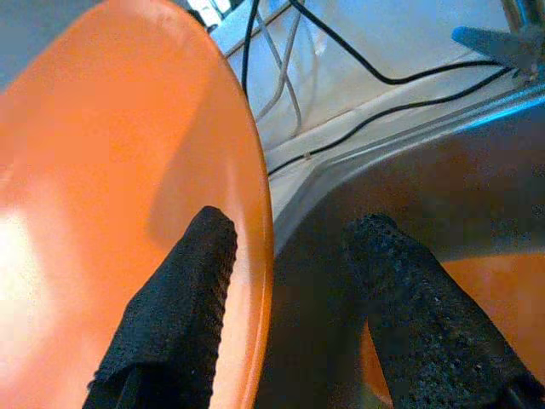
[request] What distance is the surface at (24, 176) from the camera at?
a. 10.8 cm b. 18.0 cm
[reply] b
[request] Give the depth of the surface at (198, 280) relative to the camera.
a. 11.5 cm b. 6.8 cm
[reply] b
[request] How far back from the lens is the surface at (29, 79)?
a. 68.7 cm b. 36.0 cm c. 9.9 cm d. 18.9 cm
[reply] d
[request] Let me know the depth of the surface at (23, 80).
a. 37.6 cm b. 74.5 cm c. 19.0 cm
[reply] c
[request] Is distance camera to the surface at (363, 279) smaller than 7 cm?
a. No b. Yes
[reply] a
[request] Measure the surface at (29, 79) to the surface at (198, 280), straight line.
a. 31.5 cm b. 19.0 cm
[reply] b
